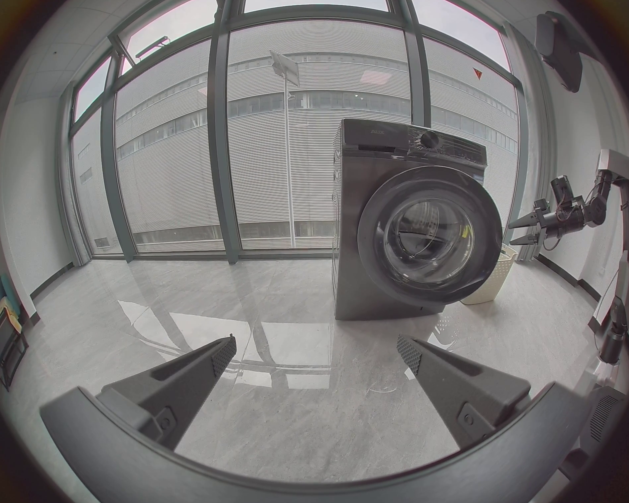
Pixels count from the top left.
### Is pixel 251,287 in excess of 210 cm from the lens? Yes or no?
no

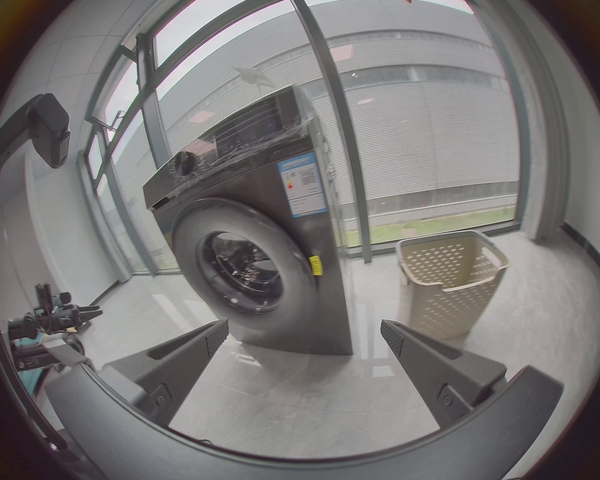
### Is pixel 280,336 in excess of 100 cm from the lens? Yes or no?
no

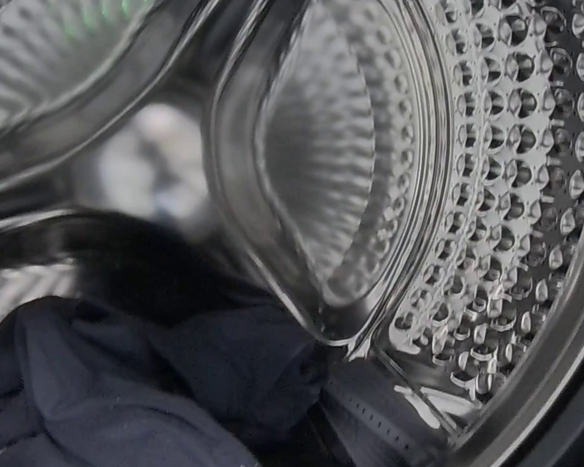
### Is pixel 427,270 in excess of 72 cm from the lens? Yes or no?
no

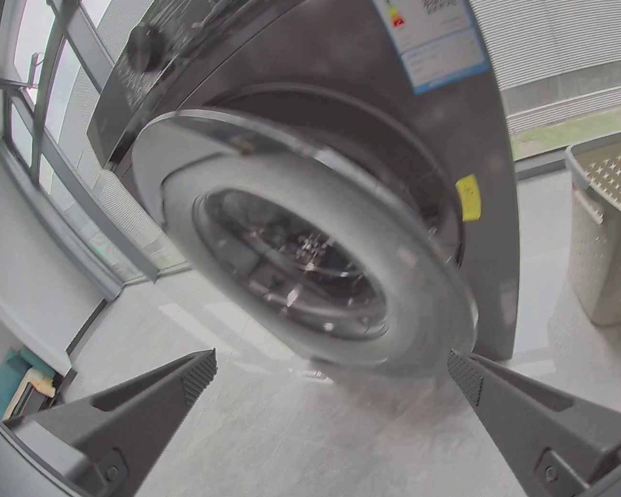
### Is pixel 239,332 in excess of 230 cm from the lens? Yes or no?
no

